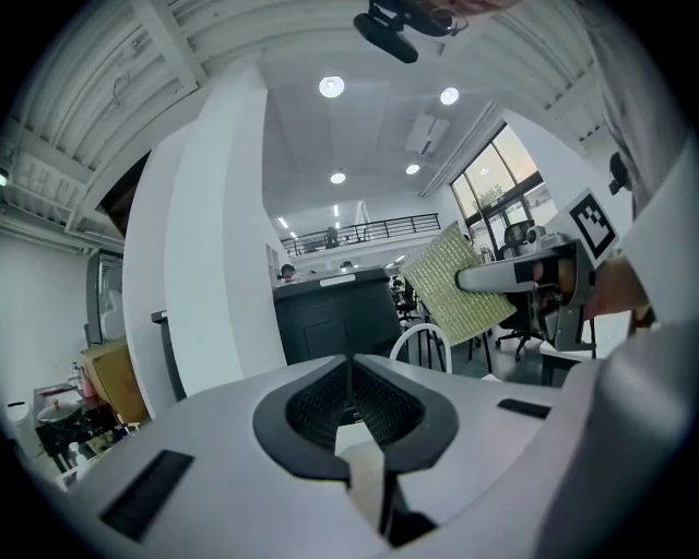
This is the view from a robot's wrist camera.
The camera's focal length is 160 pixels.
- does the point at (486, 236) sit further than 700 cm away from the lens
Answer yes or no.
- no
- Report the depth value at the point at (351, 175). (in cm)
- 540.2 cm
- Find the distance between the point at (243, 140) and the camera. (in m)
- 0.402 m
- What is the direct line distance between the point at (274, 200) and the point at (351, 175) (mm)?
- 2943 mm
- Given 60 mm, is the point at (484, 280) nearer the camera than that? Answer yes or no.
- no
